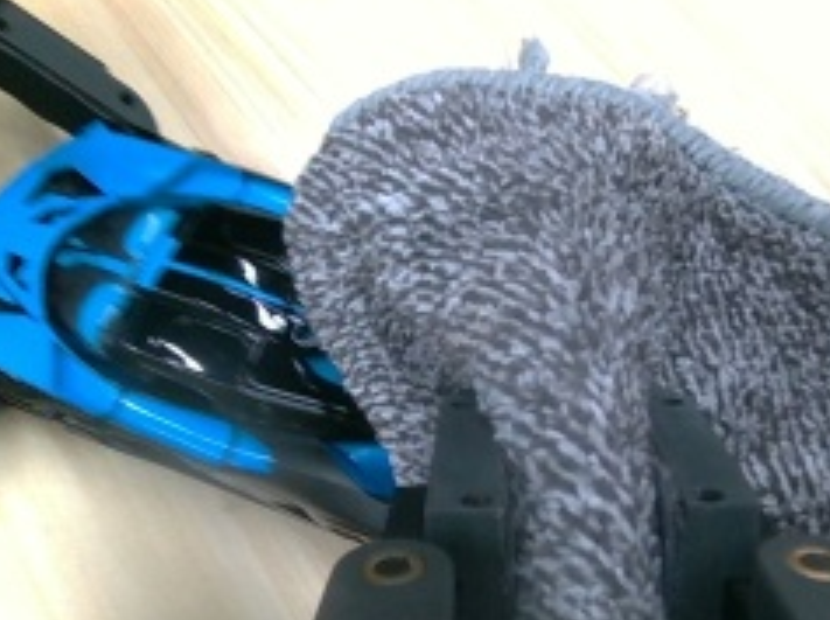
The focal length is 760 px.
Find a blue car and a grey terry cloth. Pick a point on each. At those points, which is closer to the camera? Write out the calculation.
Blue car: pixel (117, 310), depth ≈ 15.6 cm
Grey terry cloth: pixel (551, 253), depth ≈ 9.3 cm
Comparison: 9.3 < 15.6
Closer: grey terry cloth
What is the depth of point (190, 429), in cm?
14.7
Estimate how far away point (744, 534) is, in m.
0.073
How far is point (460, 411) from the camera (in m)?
0.091
